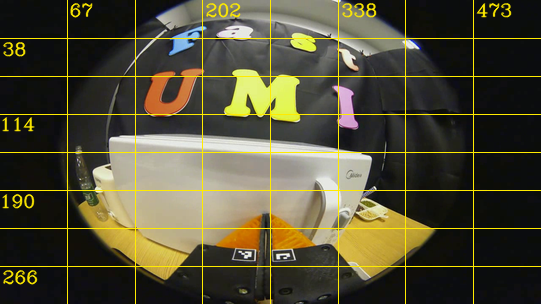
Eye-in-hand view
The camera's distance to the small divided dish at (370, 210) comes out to 333 mm.
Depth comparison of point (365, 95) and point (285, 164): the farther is point (365, 95).
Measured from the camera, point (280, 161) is 122 mm away.
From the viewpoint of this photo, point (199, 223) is 119 mm away.
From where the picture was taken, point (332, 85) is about 609 mm away.
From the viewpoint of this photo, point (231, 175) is 117 mm away.
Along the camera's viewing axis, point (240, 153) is 115 mm out.
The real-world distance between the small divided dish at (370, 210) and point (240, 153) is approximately 491 mm.
